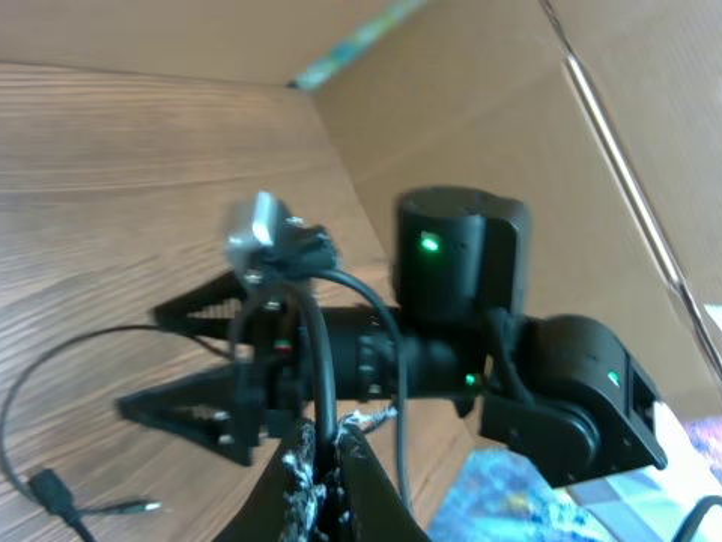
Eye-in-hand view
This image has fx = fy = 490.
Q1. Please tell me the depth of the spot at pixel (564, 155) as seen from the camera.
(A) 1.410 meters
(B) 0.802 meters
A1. B

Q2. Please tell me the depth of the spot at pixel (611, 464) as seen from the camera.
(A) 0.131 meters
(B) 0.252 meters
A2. B

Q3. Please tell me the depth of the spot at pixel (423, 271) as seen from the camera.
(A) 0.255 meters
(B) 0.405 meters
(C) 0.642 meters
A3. A

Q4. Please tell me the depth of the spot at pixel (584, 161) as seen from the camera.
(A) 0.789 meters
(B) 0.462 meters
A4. A

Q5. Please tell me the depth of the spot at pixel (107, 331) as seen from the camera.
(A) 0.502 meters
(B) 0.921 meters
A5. A

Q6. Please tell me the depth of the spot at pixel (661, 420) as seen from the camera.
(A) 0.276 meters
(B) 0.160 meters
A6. A

